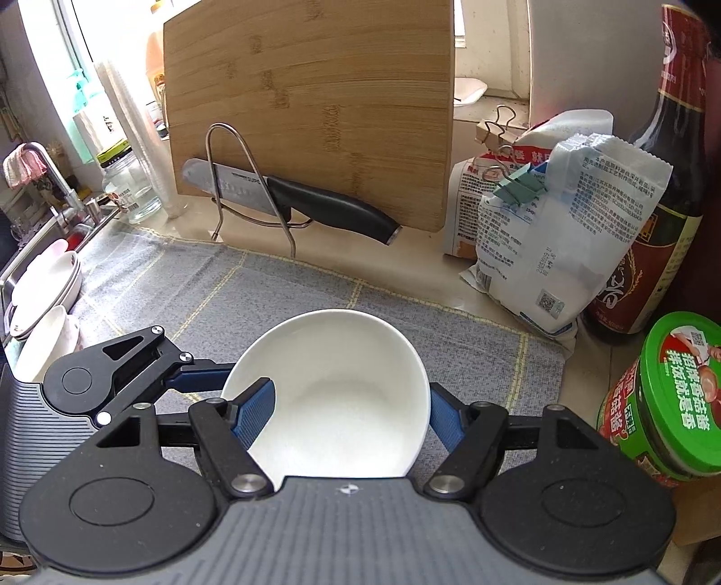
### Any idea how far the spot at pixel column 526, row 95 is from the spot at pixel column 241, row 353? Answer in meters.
around 0.396m

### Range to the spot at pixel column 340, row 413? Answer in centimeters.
around 16.0cm

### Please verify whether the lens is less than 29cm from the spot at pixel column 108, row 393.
yes

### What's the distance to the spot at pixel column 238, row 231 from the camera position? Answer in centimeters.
around 38.8cm

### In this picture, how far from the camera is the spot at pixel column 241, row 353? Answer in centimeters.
around 26.8cm

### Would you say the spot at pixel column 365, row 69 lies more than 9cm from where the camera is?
yes

